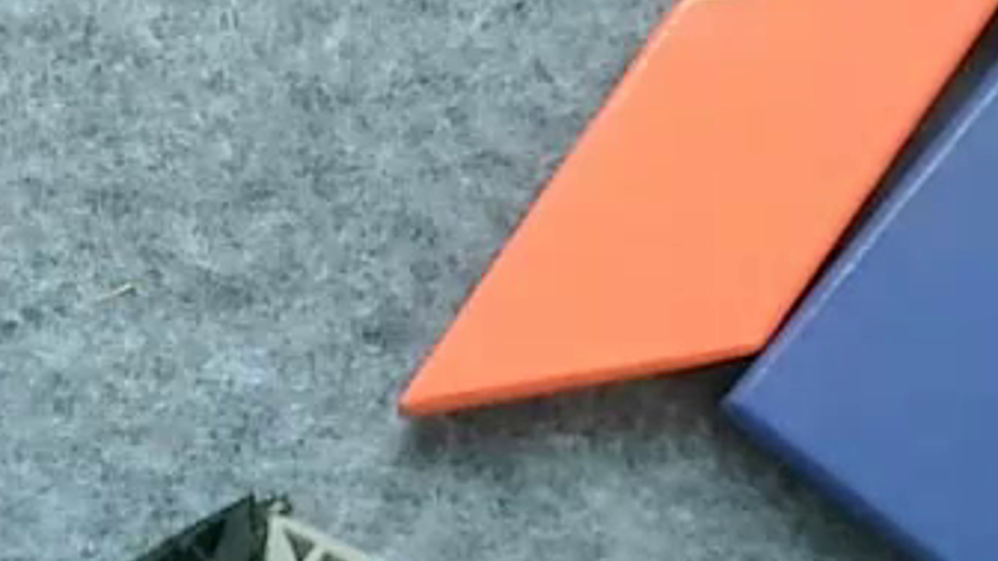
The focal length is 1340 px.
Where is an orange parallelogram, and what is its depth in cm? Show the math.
Position in the image: (726, 167)
Opposite edges: (610, 96), (829, 249)
Size in the image = √((829 − 610)² + (249 − 96)²) = 267 px
True size ≈ 2.5 cm
Depth = focal length × true size ÷ size in the image = 1340 × 2.5 ÷ 267 = 12.5 cm
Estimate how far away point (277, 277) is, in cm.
13.9
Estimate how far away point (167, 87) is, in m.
0.142
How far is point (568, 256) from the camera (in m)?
0.126
